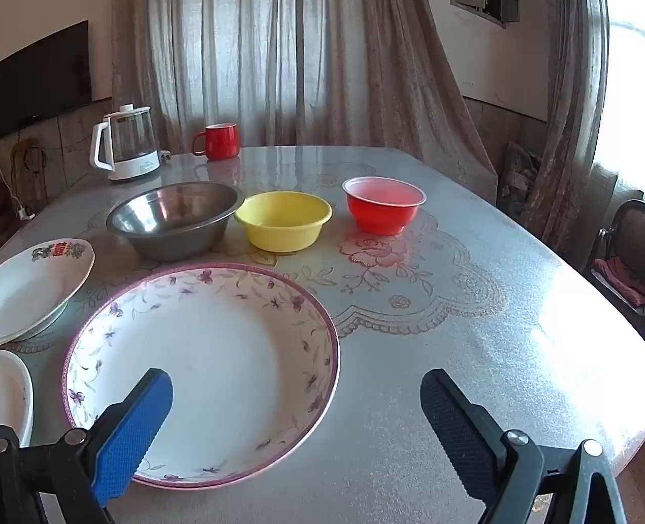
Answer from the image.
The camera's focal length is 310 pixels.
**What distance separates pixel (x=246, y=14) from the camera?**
1.35 m.

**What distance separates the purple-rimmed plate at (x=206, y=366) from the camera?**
0.21 m.

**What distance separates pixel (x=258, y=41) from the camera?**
1.47 m.

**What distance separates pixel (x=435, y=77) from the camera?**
1.63 m.

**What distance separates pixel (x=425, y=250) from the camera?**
0.39 m.

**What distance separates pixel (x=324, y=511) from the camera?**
0.13 m.

